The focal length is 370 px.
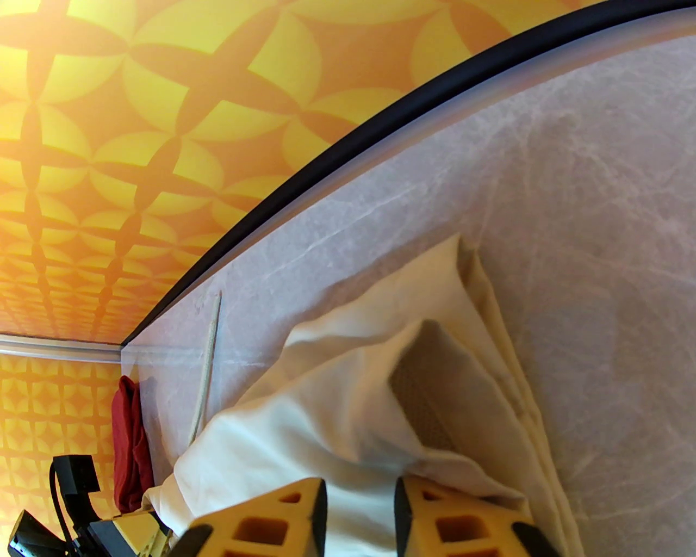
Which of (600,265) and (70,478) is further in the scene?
(70,478)

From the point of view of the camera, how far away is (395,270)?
110mm

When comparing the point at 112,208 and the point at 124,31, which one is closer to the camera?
the point at 124,31

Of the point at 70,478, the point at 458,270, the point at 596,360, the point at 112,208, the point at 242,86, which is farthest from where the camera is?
the point at 70,478

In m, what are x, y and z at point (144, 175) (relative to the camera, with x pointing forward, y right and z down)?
(0.152, -0.103, -0.061)

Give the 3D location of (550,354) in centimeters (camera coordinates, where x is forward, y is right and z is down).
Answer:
(7.4, 4.6, 1.3)

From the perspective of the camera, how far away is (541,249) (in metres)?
0.078

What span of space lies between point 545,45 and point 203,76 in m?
0.116

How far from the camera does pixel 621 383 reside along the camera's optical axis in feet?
0.198

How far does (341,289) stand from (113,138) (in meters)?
0.121

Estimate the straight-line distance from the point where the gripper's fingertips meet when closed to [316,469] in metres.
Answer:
0.018

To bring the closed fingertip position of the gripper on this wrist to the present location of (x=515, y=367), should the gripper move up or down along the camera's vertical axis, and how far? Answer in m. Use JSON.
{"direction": "up", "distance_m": 0.032}

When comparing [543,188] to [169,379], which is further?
[169,379]

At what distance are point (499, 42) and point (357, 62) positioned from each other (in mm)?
52

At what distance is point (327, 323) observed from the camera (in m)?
0.115

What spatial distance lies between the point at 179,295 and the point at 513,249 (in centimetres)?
28.6

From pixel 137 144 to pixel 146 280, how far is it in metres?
0.189

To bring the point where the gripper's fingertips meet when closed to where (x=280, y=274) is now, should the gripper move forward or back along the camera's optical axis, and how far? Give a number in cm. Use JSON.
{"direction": "forward", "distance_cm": 6.5}

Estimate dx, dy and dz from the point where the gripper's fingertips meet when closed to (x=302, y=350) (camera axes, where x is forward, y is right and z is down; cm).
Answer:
(3.3, -1.8, -3.1)

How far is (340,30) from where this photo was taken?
9.3 centimetres

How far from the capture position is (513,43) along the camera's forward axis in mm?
87

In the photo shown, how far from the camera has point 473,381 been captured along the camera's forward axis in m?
0.079

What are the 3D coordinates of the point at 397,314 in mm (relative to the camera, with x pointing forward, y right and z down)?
(97, 13, 5)

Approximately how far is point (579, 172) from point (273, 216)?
0.146m

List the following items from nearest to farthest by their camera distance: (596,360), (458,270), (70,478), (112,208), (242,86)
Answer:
1. (596,360)
2. (458,270)
3. (242,86)
4. (112,208)
5. (70,478)

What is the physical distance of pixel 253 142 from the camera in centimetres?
14.5

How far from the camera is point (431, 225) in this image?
4.00 inches
